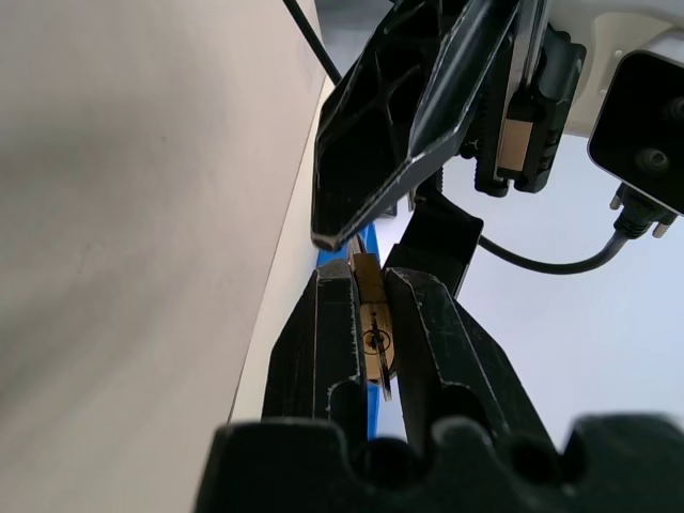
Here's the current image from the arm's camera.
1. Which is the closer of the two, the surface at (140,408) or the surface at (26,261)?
The surface at (26,261).
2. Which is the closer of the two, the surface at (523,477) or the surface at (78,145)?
The surface at (523,477).
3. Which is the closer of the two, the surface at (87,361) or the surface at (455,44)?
The surface at (455,44).
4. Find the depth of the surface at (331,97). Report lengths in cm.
~8.8 cm.
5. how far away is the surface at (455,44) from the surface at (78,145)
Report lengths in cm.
~16.9 cm.
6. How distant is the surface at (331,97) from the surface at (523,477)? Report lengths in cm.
~7.5 cm.
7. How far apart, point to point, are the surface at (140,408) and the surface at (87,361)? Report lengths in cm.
~4.9 cm.
